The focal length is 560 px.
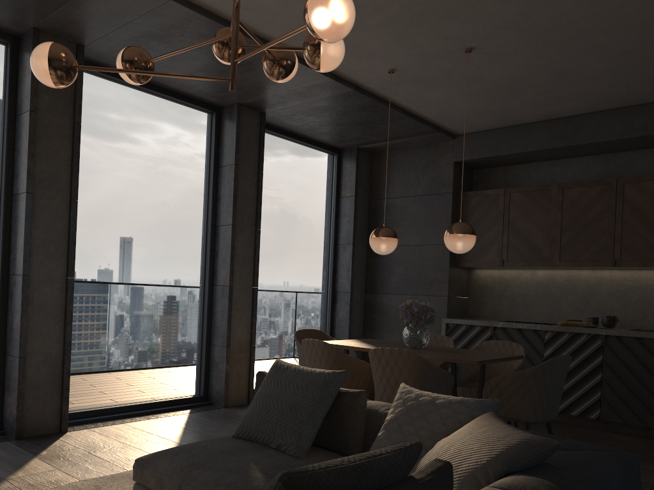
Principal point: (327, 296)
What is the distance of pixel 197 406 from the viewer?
552 cm

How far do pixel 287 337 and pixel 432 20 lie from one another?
3824mm

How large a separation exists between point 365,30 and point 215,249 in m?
2.61

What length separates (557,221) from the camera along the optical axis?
5822 mm

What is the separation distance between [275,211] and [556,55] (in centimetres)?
325

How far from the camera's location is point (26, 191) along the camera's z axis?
4.10 metres

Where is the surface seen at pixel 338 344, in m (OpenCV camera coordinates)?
(0.09, 0.38, 4.50)

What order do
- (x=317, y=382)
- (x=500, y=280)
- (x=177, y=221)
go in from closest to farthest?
(x=317, y=382)
(x=177, y=221)
(x=500, y=280)

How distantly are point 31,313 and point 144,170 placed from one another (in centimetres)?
167

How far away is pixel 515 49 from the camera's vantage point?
166 inches

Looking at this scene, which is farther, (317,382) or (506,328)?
(506,328)

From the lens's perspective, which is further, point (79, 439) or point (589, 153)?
point (589, 153)

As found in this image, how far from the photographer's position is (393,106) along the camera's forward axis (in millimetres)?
5517

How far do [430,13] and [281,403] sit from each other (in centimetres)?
274

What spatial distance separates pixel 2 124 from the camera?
167 inches

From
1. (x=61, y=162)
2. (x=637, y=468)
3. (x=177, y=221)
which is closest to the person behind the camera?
(x=637, y=468)

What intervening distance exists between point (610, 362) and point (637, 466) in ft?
11.0

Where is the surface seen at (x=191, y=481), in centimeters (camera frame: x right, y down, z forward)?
(-59, 80, 244)

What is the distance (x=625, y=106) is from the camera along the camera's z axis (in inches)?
208

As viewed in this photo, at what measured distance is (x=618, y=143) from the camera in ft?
18.0

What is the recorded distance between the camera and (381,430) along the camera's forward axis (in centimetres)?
259

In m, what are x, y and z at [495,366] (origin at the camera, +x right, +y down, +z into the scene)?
(1.43, 0.59, 4.79)

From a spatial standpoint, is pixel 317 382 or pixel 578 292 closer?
pixel 317 382
